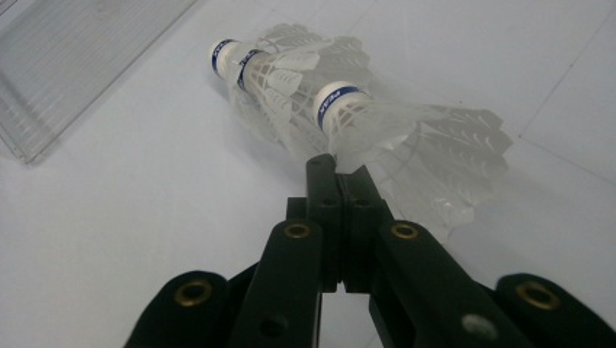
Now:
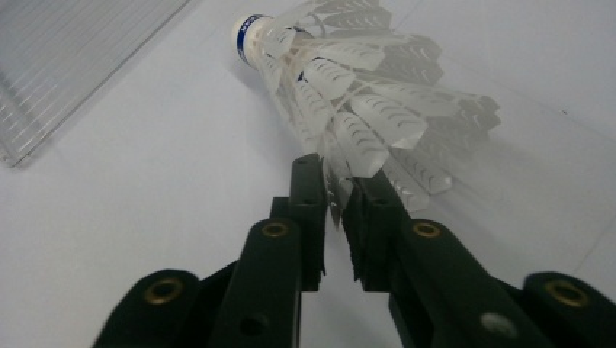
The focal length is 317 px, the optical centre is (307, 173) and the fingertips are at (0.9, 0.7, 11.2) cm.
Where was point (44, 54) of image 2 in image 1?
[50, 69]
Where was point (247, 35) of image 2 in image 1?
[220, 56]
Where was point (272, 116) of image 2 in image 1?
[242, 119]
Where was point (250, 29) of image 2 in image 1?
[221, 52]
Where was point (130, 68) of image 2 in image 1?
[125, 79]
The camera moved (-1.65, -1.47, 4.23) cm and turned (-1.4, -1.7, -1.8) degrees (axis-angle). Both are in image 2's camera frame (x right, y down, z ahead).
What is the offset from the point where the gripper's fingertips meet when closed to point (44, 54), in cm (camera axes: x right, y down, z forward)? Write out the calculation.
Same point in image 1: (50, 69)
Lens distortion: small
Without the rotation = (50, 69) rotated by (1.4, 1.7, 1.8) degrees = (67, 55)
Disparity in x = 67 - 44 = 23 px
Pixels from centre = 67 - 307 = -240 px
Depth = (focal length * move right - pixels from centre * move ahead) / disparity = (317 * (-1.65) - (-240) * 4.23) / 23 = (-523.05 - (-1015.2)) / 23 = 492.15 / 23 = 21.4 cm
Right of the camera: about -17.9 cm
Down from the camera: about -8.2 cm
From the fingertips = (right, down, depth) - fingertips = (-17.9, -8.2, 21.4) - (0.9, 0.7, 11.2) = (-18.8, -8.9, 10.2) cm
If I closed now, would that point be between the fingertips? no
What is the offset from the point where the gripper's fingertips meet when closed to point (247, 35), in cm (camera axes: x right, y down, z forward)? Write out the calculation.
Same point in image 1: (220, 56)
Lens distortion: small
Without the rotation = (220, 56) rotated by (1.4, 1.7, 1.8) degrees = (233, 45)
Disparity in x = 233 - 247 = -14 px
Pixels from centre = 233 - 307 = -74 px
Depth = (focal length * move right - pixels from centre * move ahead) / disparity = (317 * (-1.65) - (-74) * 4.23) / (-14) = (-523.05 - (-313.02)) / (-14) = -210.03 / (-14) = 15.0 cm
Right of the camera = (x - centre x) * depth / focal length = (247 - 307) * 15.0 / 317 = -2.8 cm
Down from the camera = (y - centre y) * depth / focal length = (35 - 173) * 15.0 / 317 = -6.5 cm
From the fingertips = (right, down, depth) - fingertips = (-2.8, -6.5, 15.0) - (0.9, 0.7, 11.2) = (-3.7, -7.2, 3.8) cm
If I closed now, would that point be between the fingertips? no
